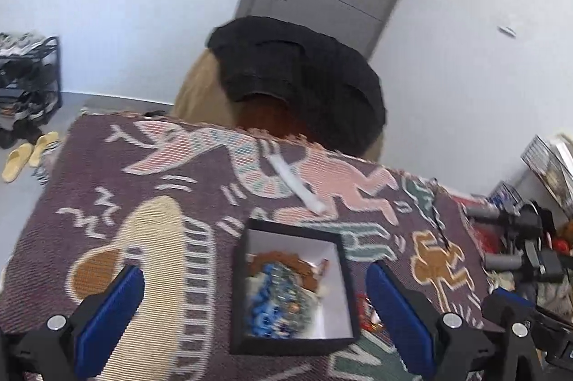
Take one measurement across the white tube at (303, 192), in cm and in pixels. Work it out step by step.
True size ≈ 12.0 cm
Opposite edges: (270, 154), (322, 214)
Apparent size = √((322 − 270)² + (214 − 154)²) = 79 px
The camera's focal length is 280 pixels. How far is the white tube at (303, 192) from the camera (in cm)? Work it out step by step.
Distance from the camera = focal length × true size / apparent size = 280 × 12.0 / 79 = 42.5 cm
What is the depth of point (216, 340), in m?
0.22
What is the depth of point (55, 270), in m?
0.21
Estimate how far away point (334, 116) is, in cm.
61.7
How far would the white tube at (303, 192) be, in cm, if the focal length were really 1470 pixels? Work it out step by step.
Distance from the camera = focal length × true size / apparent size = 1470 × 12.0 / 79 = 223.3 cm
